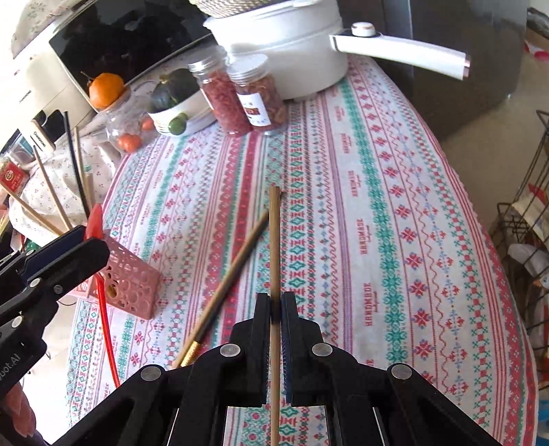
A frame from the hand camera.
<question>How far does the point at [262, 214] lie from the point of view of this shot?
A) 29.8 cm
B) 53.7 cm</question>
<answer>A) 29.8 cm</answer>
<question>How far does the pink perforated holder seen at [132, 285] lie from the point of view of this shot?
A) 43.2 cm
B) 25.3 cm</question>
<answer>B) 25.3 cm</answer>
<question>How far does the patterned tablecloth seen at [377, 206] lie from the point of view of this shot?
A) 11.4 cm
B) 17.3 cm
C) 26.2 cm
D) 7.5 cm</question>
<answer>C) 26.2 cm</answer>
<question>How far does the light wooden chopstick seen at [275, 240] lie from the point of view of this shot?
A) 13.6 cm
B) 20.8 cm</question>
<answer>A) 13.6 cm</answer>
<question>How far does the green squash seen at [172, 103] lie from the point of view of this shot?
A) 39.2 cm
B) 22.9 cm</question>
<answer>A) 39.2 cm</answer>
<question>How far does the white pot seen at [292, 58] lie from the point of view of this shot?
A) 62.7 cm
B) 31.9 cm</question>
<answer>B) 31.9 cm</answer>
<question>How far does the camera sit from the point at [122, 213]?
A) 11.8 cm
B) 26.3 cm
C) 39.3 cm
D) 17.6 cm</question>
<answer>C) 39.3 cm</answer>
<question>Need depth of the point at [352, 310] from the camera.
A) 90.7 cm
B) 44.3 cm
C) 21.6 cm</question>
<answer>C) 21.6 cm</answer>
